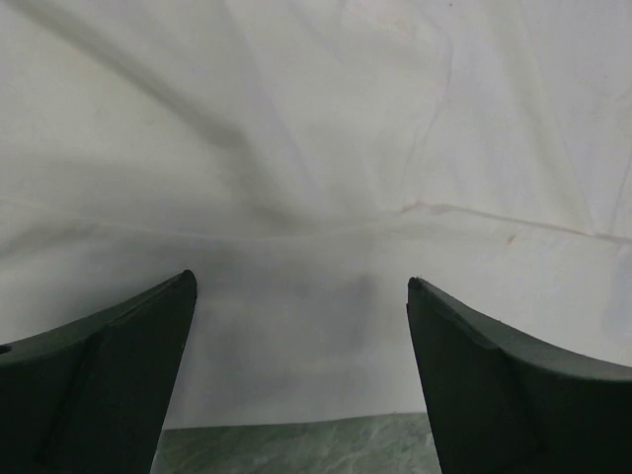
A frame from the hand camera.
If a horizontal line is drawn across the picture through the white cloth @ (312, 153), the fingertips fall below it.
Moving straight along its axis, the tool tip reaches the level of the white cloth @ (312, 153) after 0.06 meters.
